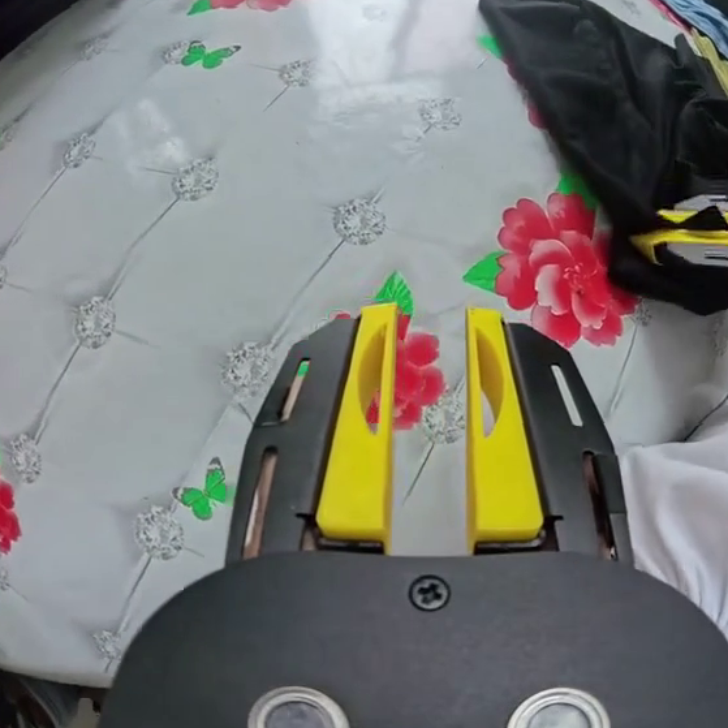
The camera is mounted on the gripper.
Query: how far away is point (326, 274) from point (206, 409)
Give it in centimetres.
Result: 11.6 cm
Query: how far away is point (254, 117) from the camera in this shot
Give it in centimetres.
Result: 23.9 cm
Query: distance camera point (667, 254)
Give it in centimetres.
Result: 20.5 cm
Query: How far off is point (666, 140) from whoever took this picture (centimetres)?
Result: 25.6 cm
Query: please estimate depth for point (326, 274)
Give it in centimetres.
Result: 23.7 cm
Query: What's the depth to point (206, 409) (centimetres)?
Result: 22.5 cm
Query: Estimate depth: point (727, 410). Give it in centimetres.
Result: 23.1 cm
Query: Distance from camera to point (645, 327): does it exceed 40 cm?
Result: no
